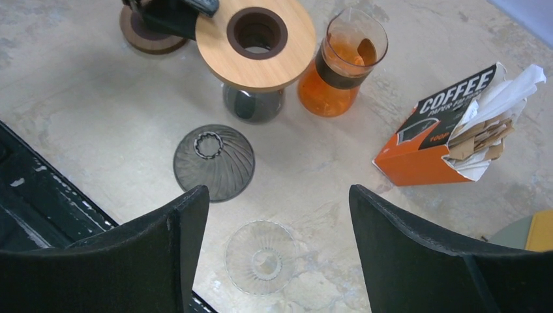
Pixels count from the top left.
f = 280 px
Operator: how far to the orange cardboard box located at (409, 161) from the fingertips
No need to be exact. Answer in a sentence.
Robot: The gap is 0.25 metres.
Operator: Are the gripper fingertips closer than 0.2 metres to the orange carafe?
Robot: No.
